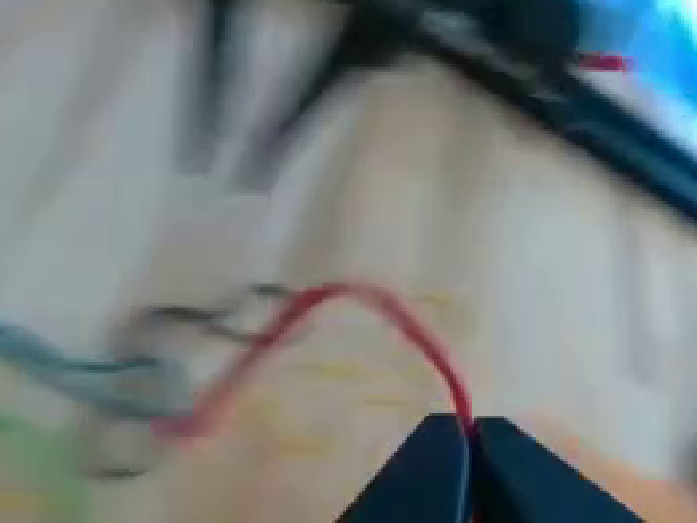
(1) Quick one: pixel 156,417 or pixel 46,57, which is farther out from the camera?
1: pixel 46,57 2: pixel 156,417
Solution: 1
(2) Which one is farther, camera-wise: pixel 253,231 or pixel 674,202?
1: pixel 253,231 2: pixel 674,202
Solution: 2
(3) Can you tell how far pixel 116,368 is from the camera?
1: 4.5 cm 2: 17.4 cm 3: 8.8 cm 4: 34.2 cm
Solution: 4
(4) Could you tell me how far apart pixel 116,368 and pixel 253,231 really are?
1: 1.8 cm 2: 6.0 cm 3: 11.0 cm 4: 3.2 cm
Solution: 3
